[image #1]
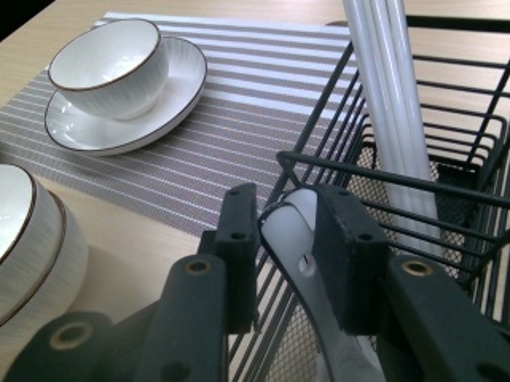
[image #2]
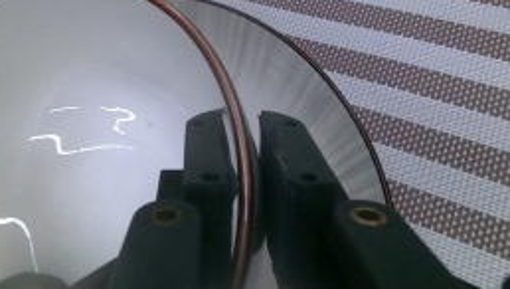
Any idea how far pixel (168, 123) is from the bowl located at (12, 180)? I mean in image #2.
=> It comes to 7.5 cm.
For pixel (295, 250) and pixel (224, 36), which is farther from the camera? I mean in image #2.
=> Probably pixel (224, 36).
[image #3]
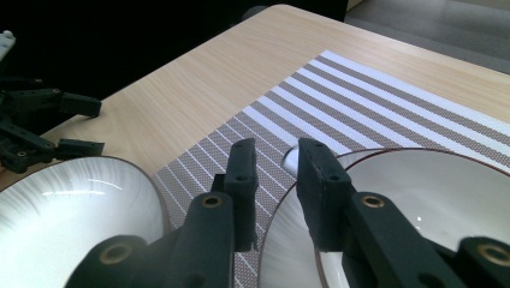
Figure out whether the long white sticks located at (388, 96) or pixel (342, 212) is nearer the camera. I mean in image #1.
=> Pretty sure it's pixel (342, 212).
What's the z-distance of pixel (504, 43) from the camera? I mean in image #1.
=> Maybe 33.9 cm.
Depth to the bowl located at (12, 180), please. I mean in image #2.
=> It's 17.3 cm away.
